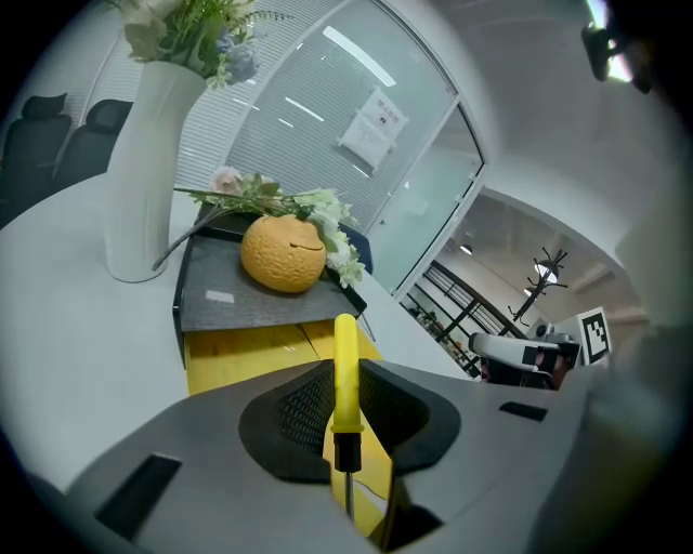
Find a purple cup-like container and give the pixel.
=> I can't tell, because I don't see any purple cup-like container.
